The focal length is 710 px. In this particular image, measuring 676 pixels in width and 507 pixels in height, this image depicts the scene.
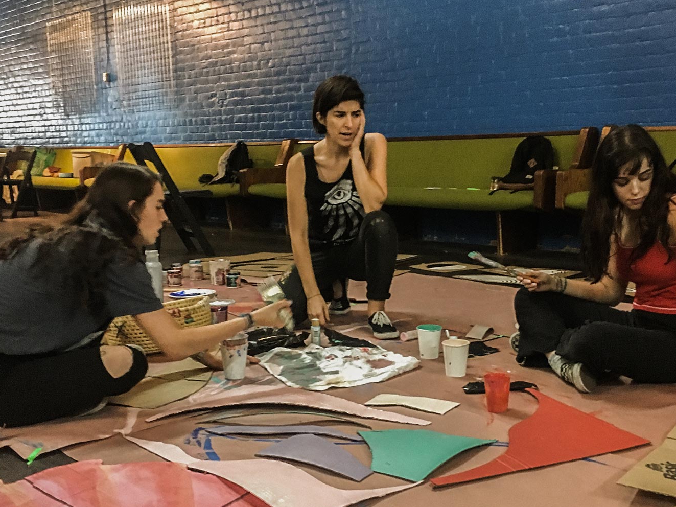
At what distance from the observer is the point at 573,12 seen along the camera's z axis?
5.00 metres

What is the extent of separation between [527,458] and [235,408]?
867 mm

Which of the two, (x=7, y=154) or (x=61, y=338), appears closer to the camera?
(x=61, y=338)

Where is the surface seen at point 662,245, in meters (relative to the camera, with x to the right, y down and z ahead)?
(0.94, -0.02, 2.00)

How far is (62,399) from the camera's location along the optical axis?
6.54 feet

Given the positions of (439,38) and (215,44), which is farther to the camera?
(215,44)

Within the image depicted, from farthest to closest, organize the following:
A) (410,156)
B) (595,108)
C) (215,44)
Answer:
1. (215,44)
2. (410,156)
3. (595,108)

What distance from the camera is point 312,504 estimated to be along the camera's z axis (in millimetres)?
1473

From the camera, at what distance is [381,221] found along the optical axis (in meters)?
2.93

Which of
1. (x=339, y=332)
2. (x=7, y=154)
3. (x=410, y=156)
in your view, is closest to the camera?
(x=339, y=332)

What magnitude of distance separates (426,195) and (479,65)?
120cm

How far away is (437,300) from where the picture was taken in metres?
3.51

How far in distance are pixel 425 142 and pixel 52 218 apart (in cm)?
440

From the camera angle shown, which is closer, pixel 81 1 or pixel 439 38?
pixel 439 38

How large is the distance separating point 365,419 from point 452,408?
0.84 ft

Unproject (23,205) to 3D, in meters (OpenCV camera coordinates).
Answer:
(-4.67, -0.72, 10.99)

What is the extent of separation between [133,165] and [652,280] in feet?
5.13

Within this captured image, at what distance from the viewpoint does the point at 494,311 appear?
3.26 meters

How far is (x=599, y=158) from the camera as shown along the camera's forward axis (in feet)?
6.60

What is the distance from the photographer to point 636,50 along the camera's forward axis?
15.4 feet

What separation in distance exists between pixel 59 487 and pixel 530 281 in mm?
1428

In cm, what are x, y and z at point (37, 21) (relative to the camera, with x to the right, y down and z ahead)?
(-442, -342, 1084)

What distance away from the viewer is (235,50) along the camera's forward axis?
7774 millimetres
